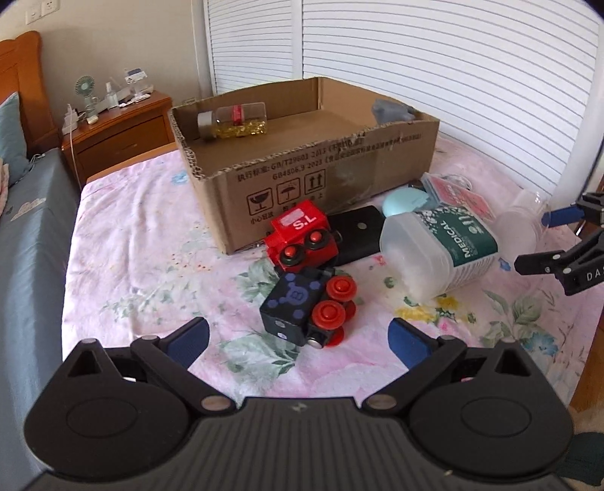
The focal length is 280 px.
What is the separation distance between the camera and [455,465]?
3.6 centimetres

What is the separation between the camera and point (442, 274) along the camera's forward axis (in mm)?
165

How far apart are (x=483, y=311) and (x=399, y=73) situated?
1.842ft

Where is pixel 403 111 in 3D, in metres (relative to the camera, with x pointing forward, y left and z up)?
(0.241, -0.103, 0.141)

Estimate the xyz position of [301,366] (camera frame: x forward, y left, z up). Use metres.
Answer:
(0.164, -0.001, -0.069)

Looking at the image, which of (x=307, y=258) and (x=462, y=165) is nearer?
(x=307, y=258)

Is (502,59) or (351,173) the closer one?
(351,173)

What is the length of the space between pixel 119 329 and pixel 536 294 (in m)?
0.352

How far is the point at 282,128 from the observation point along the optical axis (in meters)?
0.378

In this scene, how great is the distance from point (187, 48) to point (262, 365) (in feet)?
5.064

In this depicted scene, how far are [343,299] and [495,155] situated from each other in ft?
1.664

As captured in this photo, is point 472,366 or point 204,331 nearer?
point 472,366

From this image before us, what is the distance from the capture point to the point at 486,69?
35.5cm

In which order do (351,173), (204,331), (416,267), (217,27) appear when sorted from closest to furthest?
(204,331) → (416,267) → (351,173) → (217,27)

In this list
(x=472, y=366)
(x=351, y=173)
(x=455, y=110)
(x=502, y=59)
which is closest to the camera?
(x=472, y=366)

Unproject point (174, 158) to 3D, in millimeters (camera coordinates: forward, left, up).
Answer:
(359, 179, 136)

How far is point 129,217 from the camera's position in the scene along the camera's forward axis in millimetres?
270

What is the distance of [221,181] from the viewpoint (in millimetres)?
175

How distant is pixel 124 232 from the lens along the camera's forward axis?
253 millimetres

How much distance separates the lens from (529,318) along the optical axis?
17.1cm

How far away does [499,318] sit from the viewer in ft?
0.580

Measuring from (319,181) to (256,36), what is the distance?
97.1cm

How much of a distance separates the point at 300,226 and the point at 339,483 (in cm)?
17.7
